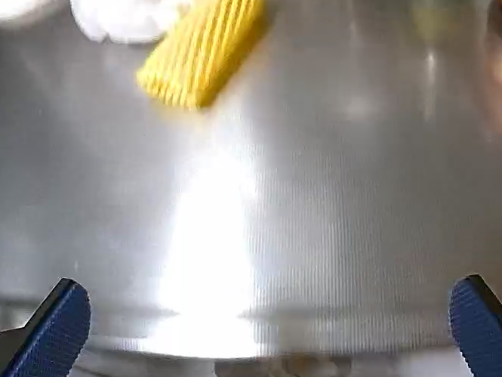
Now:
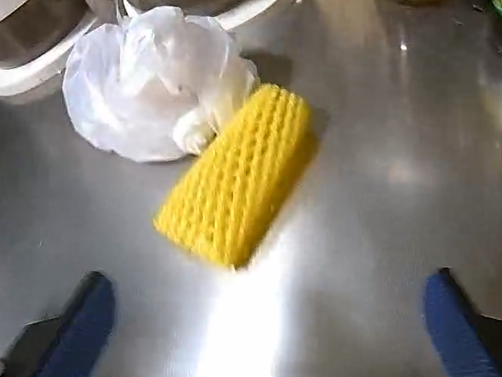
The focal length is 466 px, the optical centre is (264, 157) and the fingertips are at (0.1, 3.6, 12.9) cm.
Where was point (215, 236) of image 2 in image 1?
[185, 80]
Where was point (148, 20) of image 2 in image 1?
out of view
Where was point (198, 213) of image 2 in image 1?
[172, 64]
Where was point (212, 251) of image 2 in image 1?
[182, 90]
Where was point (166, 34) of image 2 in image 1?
out of view
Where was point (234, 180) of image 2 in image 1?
[202, 39]
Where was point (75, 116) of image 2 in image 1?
[77, 6]
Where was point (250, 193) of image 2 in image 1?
[214, 48]
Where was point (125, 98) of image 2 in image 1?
out of view
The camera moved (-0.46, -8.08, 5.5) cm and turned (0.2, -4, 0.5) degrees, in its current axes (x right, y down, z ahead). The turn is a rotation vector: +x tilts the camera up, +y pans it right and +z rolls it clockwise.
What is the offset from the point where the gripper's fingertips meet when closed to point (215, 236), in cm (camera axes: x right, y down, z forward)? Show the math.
Same point in image 1: (185, 80)
Lens distortion: small
Corrected for the turn = (185, 80) rotated by (-0.2, 4, -0.5) degrees = (218, 83)
Shift in y = 83 - 236 = -153 px
Pixels from centre = 83 - 157 = -74 px
Depth = (focal length * move down - pixels from centre * move ahead) / shift = (466 * (-8.08) - (-74) * 5.5) / (-153) = (-3765.28 - (-407)) / (-153) = -3358.28 / (-153) = 21.9 cm
Right of the camera = (x - centre x) * depth / focal length = (215 - 264) * 21.9 / 466 = -2.3 cm
Down from the camera = (y - centre y) * depth / focal length = (236 - 157) * 21.9 / 466 = 3.7 cm
Offset = (right, down, depth) - fingertips = (-2.3, 3.7, 21.9) - (0.1, 3.6, 12.9) = (-2.4, 0.1, 9.0) cm
Between the fingers? no
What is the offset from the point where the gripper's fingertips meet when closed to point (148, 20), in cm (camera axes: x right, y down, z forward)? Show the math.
Same point in image 1: out of view, so can't triangulate
Depth ~ 21.0 cm
Right of the camera ~ -5.5 cm
Down from the camera ~ -6.5 cm
Offset = (right, down, depth) - fingertips = (-5.5, -6.5, 21.0) - (0.1, 3.6, 12.9) = (-5.6, -10.1, 8.1) cm
Between the fingers? no
